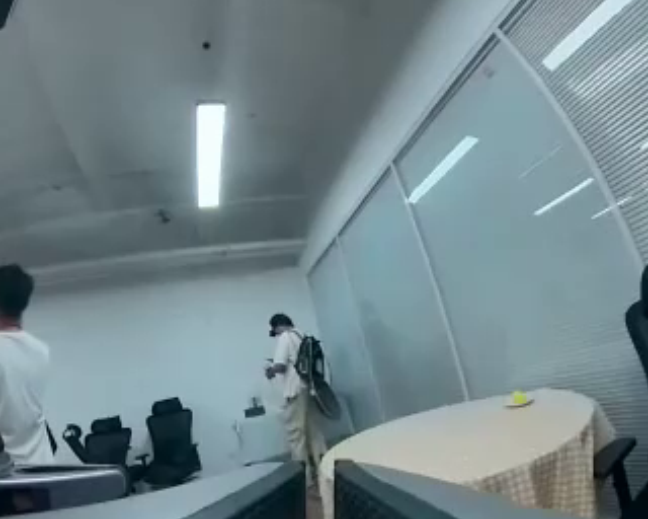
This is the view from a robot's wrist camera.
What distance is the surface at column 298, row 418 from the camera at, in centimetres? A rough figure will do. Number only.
260

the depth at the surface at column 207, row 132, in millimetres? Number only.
2129

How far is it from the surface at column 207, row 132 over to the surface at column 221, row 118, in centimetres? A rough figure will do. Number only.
16

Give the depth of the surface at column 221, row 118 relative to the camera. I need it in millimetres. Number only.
2058

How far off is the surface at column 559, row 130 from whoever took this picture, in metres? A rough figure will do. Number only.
1.12

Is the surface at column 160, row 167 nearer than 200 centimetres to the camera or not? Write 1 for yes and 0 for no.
0

